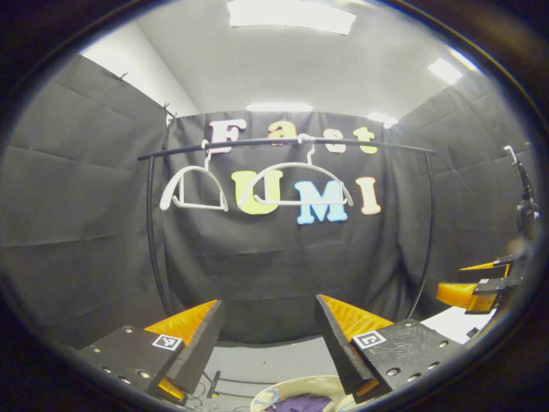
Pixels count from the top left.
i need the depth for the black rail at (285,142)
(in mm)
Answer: 442 millimetres
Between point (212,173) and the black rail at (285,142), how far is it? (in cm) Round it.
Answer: 83 centimetres
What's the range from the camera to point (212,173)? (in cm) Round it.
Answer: 115 centimetres
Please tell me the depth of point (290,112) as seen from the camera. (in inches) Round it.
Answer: 49 inches
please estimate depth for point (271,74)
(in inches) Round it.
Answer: 78 inches
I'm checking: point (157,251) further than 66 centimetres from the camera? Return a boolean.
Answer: true
